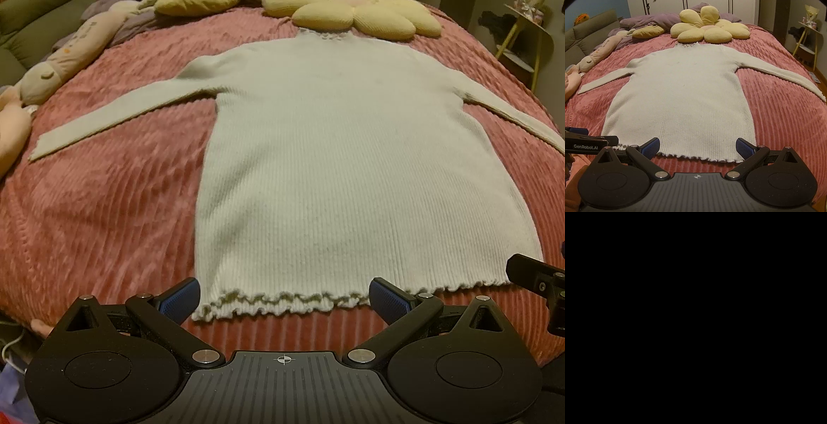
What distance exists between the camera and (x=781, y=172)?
4.9cm

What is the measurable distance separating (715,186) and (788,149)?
66 mm

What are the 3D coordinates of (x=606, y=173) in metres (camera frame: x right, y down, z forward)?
(-0.050, 0.035, 0.046)

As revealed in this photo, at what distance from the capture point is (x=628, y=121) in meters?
0.283

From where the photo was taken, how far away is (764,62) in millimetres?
404

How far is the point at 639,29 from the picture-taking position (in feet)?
2.600

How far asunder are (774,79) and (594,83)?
0.821 m

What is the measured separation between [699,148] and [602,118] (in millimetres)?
328

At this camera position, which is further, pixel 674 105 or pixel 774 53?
pixel 774 53

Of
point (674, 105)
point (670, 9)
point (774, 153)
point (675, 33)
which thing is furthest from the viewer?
point (670, 9)

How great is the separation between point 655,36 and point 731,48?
683mm

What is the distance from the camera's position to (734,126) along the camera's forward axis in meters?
0.246

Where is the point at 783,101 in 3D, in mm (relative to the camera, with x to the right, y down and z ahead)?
(233, -24, 272)

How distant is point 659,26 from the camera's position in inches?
31.78

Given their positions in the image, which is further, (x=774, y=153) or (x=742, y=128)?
(x=742, y=128)

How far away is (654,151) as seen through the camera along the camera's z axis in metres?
0.117

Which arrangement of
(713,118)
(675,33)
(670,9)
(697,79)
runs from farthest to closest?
1. (670,9)
2. (675,33)
3. (697,79)
4. (713,118)

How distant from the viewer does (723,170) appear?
0.659 feet

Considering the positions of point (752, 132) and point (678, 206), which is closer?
point (678, 206)

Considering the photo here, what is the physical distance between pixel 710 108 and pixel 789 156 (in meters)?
0.224

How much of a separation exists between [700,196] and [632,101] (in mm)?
348

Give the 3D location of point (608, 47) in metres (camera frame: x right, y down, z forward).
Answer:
(-0.742, -0.528, 0.722)

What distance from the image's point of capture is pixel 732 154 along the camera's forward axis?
8.33 inches
